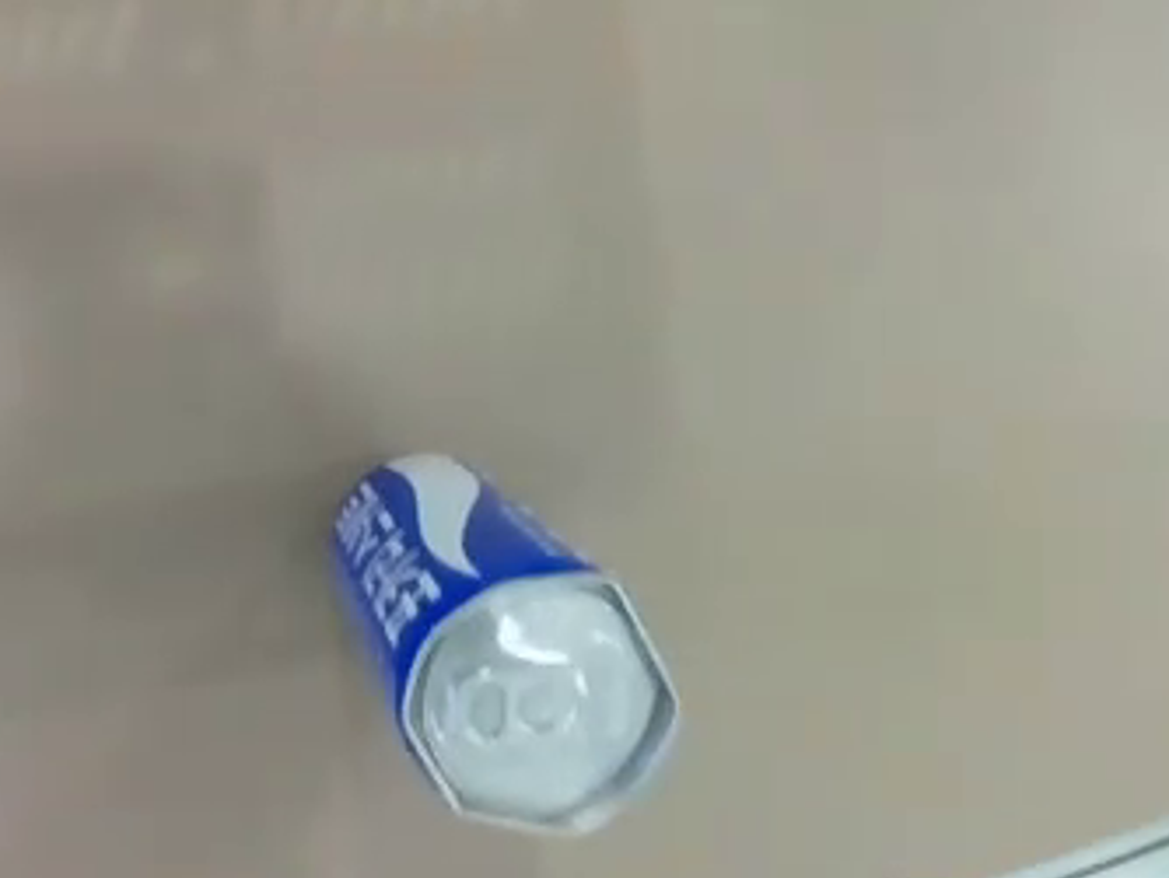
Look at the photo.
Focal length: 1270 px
**Question:** To pick up the can, how wide is it across?
**Answer:** about 45 mm

